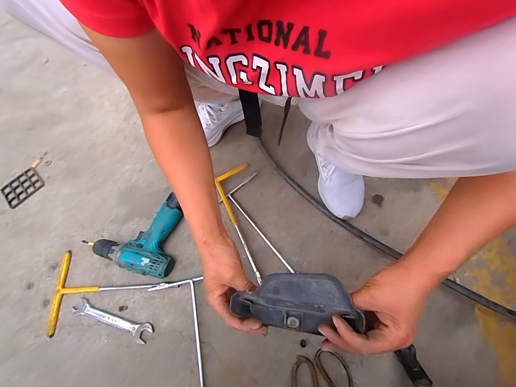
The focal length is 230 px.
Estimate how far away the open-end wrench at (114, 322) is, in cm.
49.3
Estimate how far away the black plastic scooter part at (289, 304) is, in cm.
30.9
